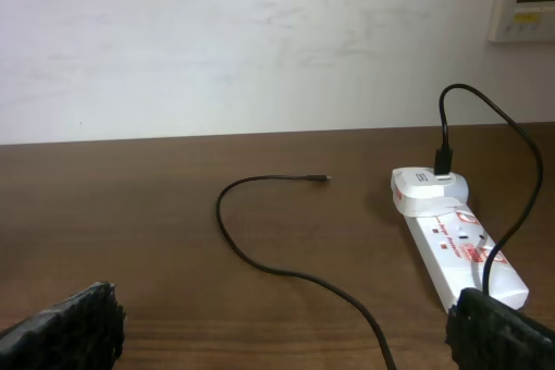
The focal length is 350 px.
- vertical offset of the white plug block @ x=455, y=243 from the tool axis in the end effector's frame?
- 12.2cm down
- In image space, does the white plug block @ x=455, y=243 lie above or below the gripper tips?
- above
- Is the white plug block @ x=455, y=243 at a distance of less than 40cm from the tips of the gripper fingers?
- yes
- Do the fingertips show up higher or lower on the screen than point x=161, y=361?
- higher
